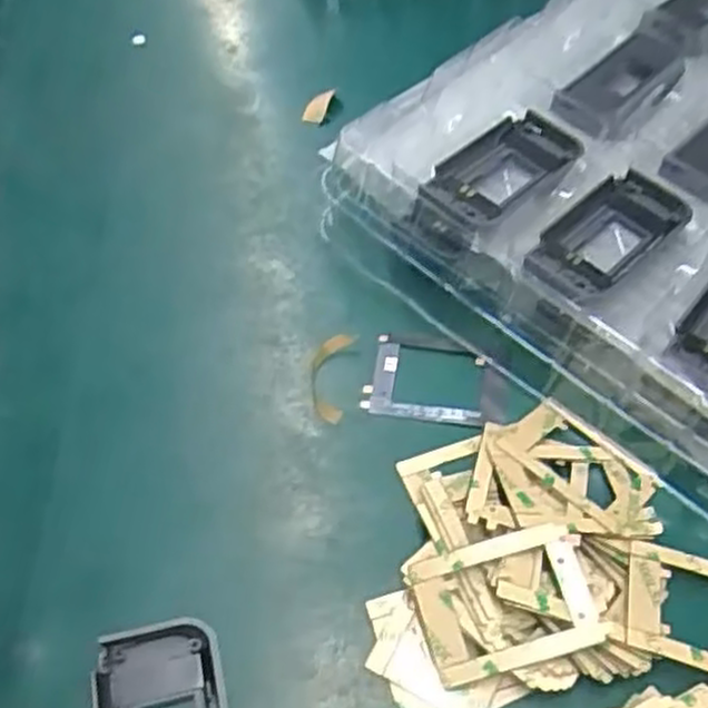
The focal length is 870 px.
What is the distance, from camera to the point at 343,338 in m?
0.344

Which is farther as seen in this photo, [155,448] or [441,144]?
[441,144]

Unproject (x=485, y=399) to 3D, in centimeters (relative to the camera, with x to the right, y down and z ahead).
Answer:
(5.1, 1.8, 33.1)

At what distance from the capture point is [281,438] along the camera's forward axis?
32.3 centimetres

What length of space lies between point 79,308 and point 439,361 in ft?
0.498

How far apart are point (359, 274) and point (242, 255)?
53 millimetres

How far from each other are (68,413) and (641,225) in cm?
23.9

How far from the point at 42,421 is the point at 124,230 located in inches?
4.07

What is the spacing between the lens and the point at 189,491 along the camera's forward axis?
308mm

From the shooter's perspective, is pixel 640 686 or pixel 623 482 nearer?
pixel 640 686

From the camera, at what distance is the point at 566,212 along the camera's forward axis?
0.350 m

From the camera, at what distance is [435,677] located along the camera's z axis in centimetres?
26.6

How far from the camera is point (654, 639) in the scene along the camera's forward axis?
26.5 cm

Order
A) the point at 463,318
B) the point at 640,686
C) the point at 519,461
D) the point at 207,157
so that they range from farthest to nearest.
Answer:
1. the point at 207,157
2. the point at 463,318
3. the point at 519,461
4. the point at 640,686

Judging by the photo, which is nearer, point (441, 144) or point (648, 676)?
point (648, 676)

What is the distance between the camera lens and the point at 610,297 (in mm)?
326

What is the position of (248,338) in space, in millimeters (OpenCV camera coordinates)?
(-43, -6, 352)

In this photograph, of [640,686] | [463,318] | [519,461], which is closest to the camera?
[640,686]

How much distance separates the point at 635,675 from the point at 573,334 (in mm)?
121

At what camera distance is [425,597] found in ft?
0.896

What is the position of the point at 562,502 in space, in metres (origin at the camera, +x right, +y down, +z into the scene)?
(0.072, 0.051, 0.293)

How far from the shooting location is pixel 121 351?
351mm

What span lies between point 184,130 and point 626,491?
0.267m
